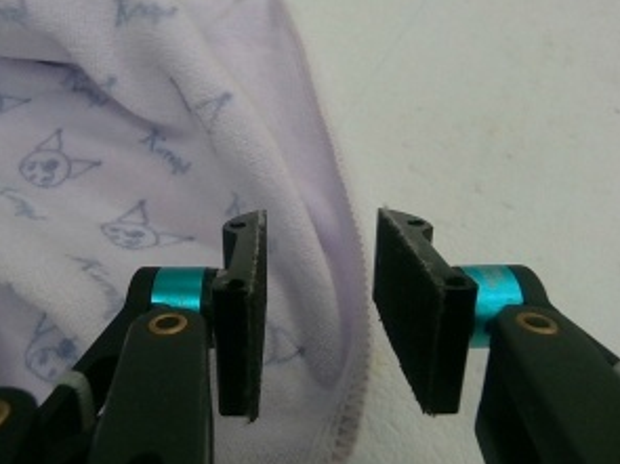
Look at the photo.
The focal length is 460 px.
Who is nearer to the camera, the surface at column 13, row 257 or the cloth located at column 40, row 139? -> The surface at column 13, row 257.
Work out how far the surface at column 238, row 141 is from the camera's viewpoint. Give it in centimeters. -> 13.3 cm.
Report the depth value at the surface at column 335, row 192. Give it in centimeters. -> 16.3 cm.
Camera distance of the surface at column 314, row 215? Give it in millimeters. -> 155 mm.
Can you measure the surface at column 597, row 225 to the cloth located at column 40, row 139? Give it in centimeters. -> 20.2 cm.
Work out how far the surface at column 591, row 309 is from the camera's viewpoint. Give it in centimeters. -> 14.7 cm.
